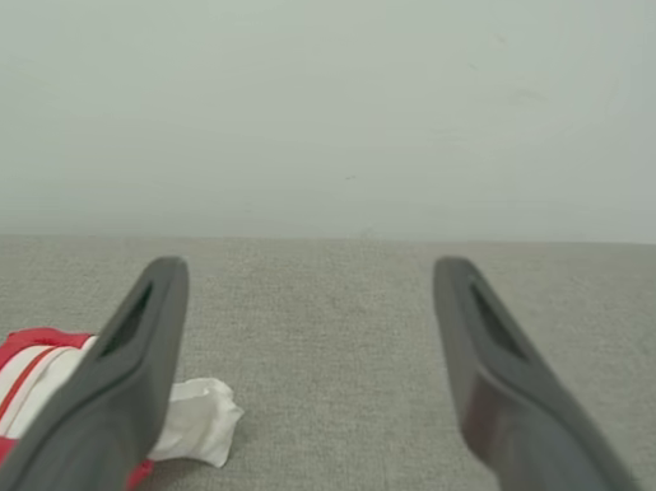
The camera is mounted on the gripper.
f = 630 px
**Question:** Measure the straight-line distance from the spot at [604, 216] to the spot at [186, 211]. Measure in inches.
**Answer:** 17.4 inches.

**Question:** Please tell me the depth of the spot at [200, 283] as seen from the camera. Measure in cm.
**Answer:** 42.3 centimetres.

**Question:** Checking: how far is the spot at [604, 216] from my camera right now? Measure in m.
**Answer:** 0.661 metres.

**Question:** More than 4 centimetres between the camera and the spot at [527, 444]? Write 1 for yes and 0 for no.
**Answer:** 1

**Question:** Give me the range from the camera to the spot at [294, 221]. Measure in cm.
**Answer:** 66.7 centimetres.

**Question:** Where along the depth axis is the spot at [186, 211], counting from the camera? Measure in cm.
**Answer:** 66.1 centimetres.

